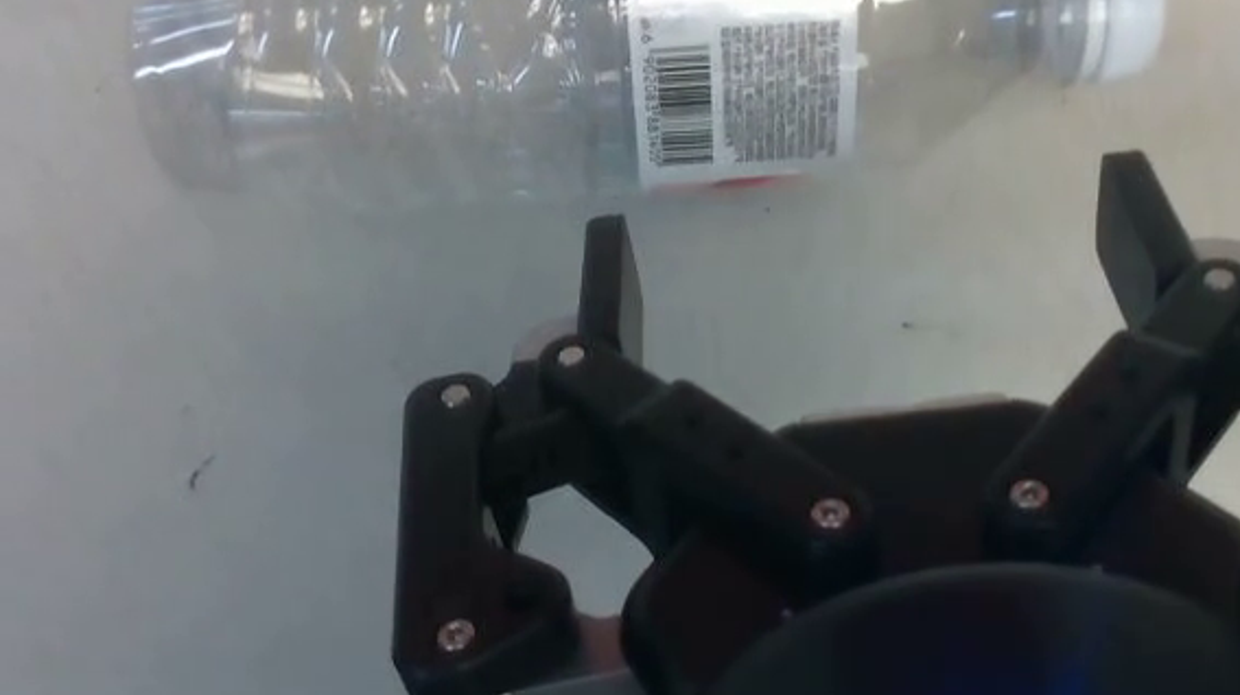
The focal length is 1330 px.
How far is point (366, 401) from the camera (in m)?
0.41
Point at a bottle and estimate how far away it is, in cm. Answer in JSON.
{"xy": [635, 55], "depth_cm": 28.1}
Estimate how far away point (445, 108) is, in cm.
31.8
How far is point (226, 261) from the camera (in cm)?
37.6
